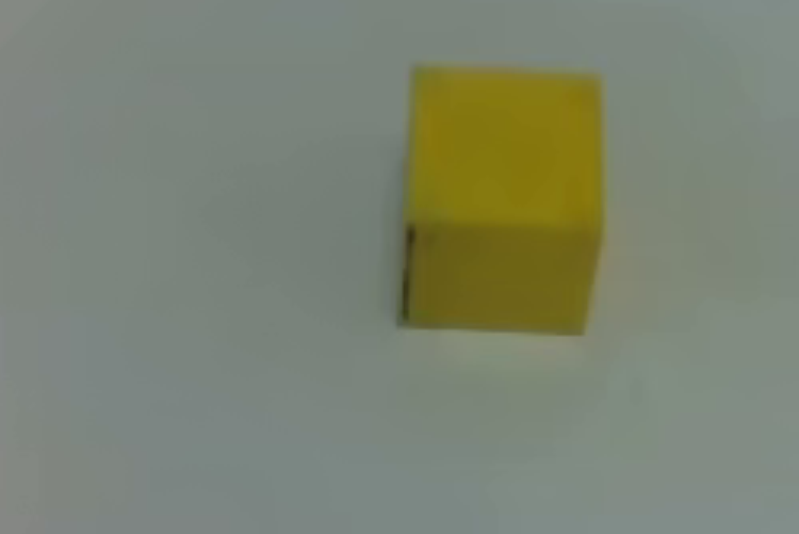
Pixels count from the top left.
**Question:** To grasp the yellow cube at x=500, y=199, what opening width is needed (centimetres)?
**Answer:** 3.9 centimetres.

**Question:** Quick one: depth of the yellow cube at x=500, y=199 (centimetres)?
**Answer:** 37.4 centimetres.

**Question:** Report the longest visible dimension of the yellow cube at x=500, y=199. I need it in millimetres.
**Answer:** 55 millimetres.

